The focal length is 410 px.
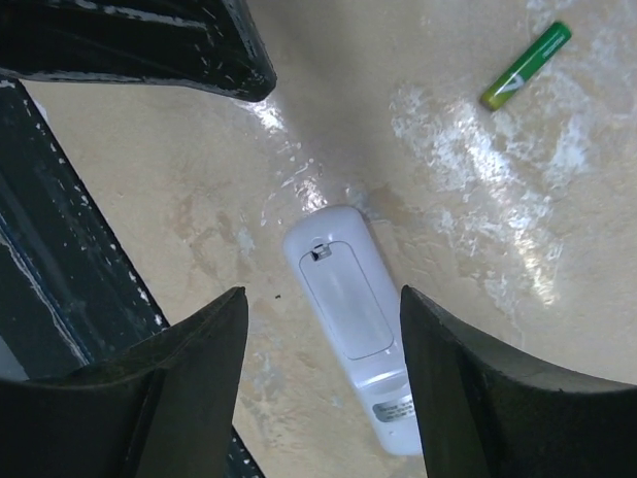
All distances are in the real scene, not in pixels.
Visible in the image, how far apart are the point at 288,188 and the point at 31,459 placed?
0.182 m

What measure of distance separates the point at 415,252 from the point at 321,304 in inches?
2.22

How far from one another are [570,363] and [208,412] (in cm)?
19.4

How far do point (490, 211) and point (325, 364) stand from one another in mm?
124

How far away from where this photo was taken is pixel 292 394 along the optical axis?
0.802 ft

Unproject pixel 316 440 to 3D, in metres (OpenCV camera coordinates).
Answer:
(-0.001, 0.125, 0.248)

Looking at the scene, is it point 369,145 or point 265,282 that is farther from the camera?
point 265,282

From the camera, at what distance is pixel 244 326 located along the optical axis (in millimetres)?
140

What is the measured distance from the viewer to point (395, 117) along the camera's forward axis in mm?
200

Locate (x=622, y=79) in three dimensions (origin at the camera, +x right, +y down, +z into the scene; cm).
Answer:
(13.5, -7.1, 17.7)

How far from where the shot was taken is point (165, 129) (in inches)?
8.89

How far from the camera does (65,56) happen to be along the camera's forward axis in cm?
10.2

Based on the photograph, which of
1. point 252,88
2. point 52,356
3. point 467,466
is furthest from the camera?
point 52,356

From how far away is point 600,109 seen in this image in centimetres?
18.1

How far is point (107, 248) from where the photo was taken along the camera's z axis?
0.806ft

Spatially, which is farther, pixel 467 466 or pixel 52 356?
pixel 52 356

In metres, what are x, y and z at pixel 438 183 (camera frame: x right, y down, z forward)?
(0.060, -0.028, 0.202)

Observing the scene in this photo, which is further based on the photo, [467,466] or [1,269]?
[1,269]

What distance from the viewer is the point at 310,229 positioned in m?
0.201

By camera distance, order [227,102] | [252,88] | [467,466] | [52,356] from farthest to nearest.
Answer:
[52,356]
[227,102]
[252,88]
[467,466]

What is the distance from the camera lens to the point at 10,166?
0.804ft

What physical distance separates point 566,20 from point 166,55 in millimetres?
171

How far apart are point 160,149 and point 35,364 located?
172 mm
